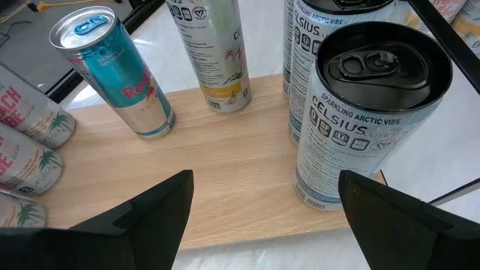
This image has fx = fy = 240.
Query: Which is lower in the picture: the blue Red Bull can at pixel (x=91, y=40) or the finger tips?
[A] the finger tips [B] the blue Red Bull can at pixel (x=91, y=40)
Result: [A]
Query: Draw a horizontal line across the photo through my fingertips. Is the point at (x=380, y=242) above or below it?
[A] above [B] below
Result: [B]
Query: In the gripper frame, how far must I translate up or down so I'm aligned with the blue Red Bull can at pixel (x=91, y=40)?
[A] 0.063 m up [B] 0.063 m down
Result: [A]
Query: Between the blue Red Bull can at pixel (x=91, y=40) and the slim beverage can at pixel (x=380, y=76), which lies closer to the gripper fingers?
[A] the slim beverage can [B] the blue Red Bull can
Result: [A]
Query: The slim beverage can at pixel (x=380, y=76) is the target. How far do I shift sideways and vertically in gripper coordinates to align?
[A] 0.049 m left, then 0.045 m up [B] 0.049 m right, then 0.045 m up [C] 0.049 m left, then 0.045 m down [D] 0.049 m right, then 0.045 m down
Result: [B]
